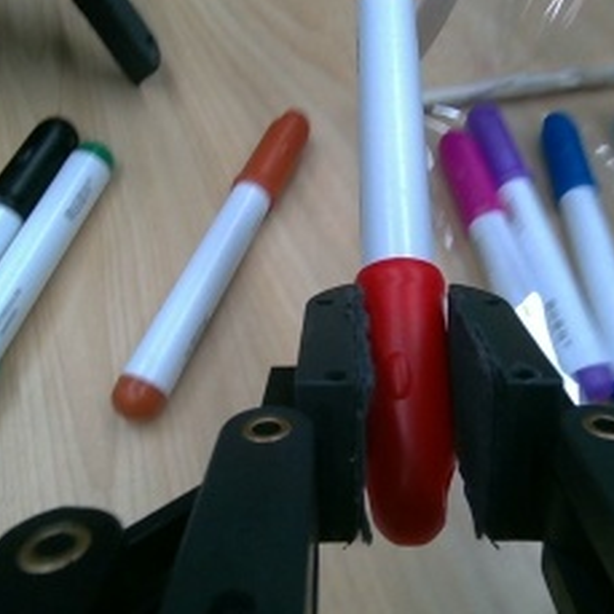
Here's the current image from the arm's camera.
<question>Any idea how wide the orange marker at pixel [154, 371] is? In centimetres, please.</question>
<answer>~1.4 centimetres.</answer>
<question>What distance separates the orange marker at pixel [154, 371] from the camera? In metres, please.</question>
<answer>~0.169 metres.</answer>
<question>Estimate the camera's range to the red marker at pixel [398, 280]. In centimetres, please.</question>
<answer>~11.1 centimetres.</answer>
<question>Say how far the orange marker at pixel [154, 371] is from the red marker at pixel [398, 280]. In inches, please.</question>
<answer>~3.6 inches.</answer>
